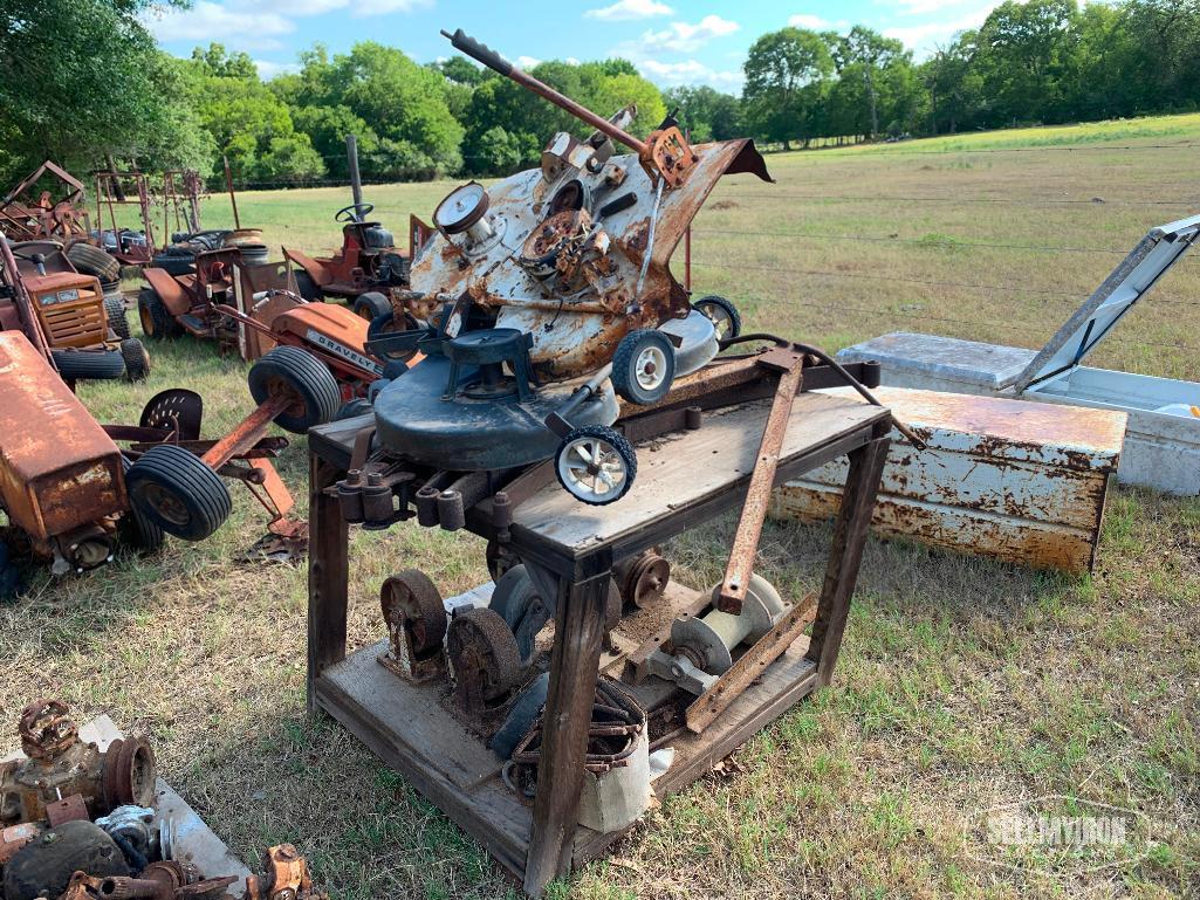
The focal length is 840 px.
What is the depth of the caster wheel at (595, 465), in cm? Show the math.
Opposite edges: (553, 465), (637, 465)
Actual size ≈ 19.5 cm
Apparent size = 637 − 553 = 84 px
Distance = focal length × actual size ÷ apparent size = 840 × 19.5 ÷ 84 = 195.0 cm
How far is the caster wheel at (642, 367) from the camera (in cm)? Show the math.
Opposite edges: (643, 329), (642, 405)
Actual size ≈ 19.1 cm
Apparent size = √((643 − 642)² + (405 − 329)²) = 76 px
Distance = focal length × actual size ÷ apparent size = 840 × 19.1 ÷ 76 = 211.1 cm
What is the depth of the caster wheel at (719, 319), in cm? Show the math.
Opposite edges: (704, 295), (737, 336)
Actual size ≈ 19.1 cm
Apparent size = √((737 − 704)² + (336 − 295)²) = 53 px
Distance = focal length × actual size ÷ apparent size = 840 × 19.1 ÷ 53 = 302.7 cm
